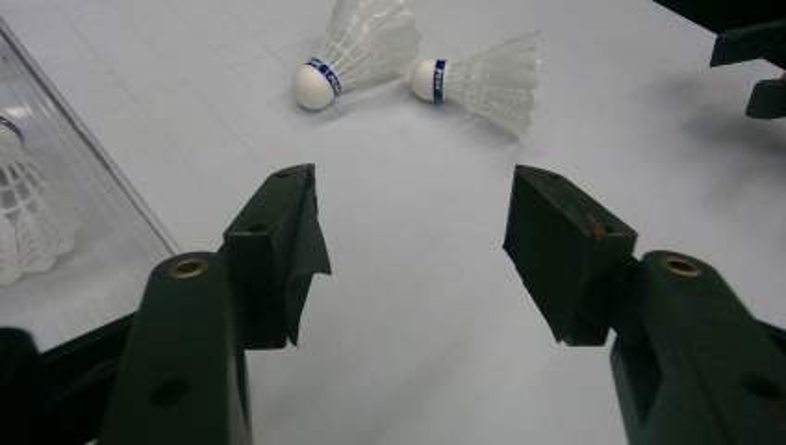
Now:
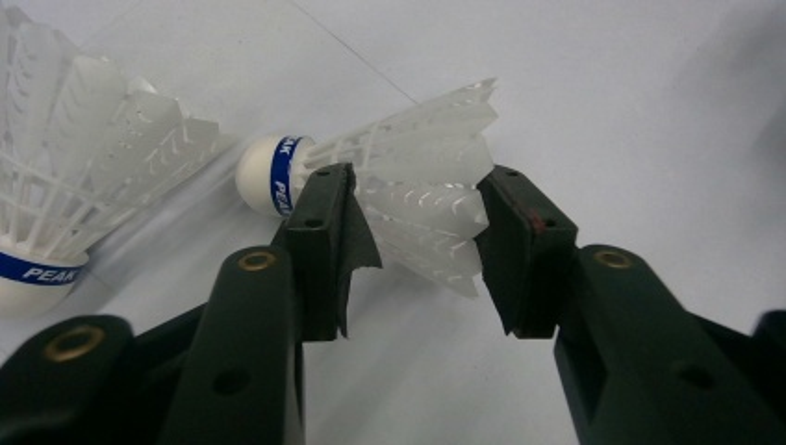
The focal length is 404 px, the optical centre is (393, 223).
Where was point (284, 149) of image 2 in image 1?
[439, 65]
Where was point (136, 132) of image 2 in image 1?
[395, 26]
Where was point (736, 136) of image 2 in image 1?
[670, 124]
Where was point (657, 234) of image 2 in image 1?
[627, 154]
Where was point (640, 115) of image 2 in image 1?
[613, 106]
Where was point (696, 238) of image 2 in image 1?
[650, 160]
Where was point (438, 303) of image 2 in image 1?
[505, 154]
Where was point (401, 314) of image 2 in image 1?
[485, 154]
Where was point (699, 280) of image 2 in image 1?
[655, 178]
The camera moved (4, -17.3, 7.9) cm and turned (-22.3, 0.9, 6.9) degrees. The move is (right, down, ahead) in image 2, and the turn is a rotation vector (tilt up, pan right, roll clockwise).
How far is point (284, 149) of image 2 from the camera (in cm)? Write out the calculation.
In image 1: (439, 65)
Lens distortion: small
Corrected for the turn = (439, 65) rotated by (22.3, -0.9, -6.9) degrees = (409, -168)
Shift in y = -168 - 149 = -317 px
Pixels from centre = -168 - 223 = -391 px
Depth = (focal length × move down - pixels from centre × move ahead) / shift = (404 × (-17.3) - (-391) × 7.9) / (-317) = (-6989.2 - (-3088.9)) / (-317) = -3900.3 / (-317) = 12.3 cm
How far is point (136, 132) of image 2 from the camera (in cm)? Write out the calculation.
In image 1: (395, 26)
Lens distortion: small
Corrected for the turn = (395, 26) rotated by (22.3, -0.9, -6.9) degrees = (344, -228)
Shift in y = -228 - 132 = -360 px
Pixels from centre = -228 - 223 = -451 px
Depth = (focal length × move down - pixels from centre × move ahead) / shift = (404 × (-17.3) - (-451) × 7.9) / (-360) = (-6989.2 - (-3562.9)) / (-360) = -3426.3 / (-360) = 9.5 cm
